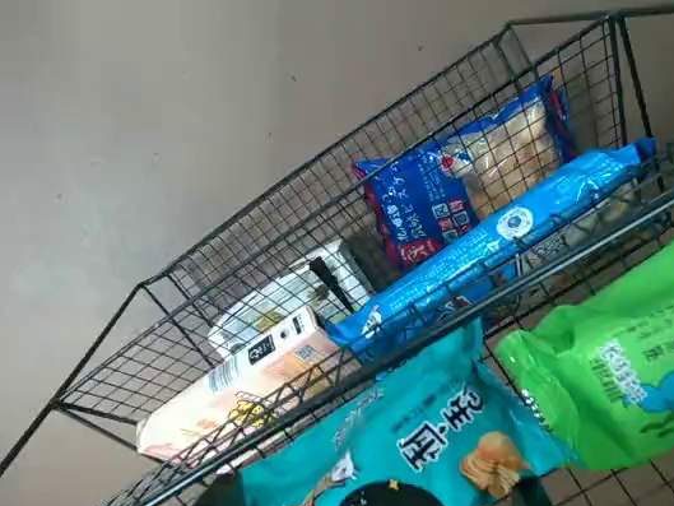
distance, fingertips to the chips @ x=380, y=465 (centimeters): 2.4
